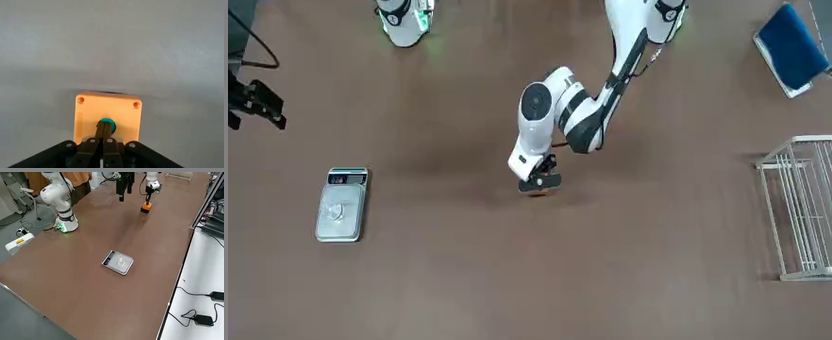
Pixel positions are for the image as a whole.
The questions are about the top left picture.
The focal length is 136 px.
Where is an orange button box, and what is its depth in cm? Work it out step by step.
Position in the image: (87, 111)
Edge pixels: (74, 117), (140, 120)
Size in pixels = √((140 − 74)² + (120 − 117)²) = 66 px
Real size ≈ 8.1 cm
Distance = focal length × real size / size in pixels = 136 × 8.1 / 66 = 16.7 cm
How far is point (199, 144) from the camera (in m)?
0.242
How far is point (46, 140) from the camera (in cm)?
24.0
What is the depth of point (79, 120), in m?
0.166
